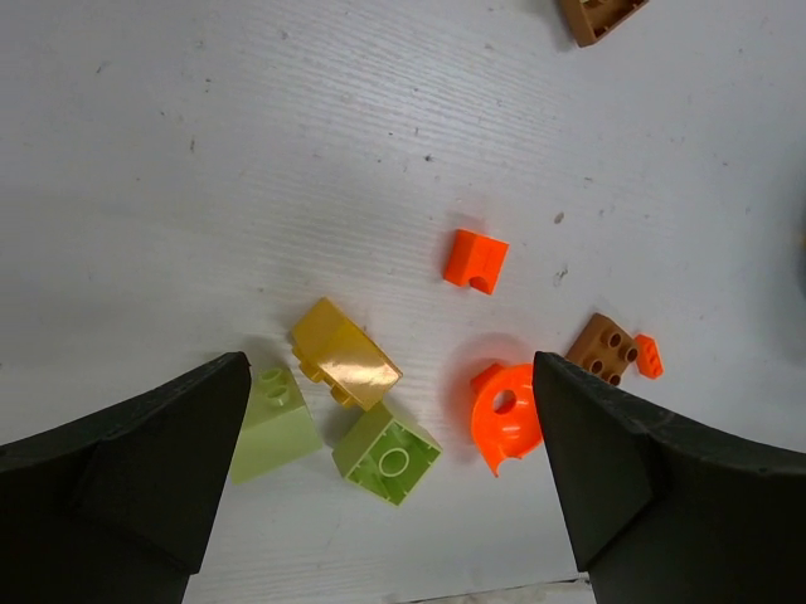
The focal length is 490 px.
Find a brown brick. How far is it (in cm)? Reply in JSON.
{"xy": [608, 349], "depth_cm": 24.5}
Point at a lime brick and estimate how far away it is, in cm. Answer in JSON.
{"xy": [276, 424], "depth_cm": 16.5}
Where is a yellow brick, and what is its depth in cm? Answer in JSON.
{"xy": [346, 370], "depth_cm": 17.0}
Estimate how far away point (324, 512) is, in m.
0.219
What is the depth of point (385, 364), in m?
0.174
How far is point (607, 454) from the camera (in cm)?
9.3
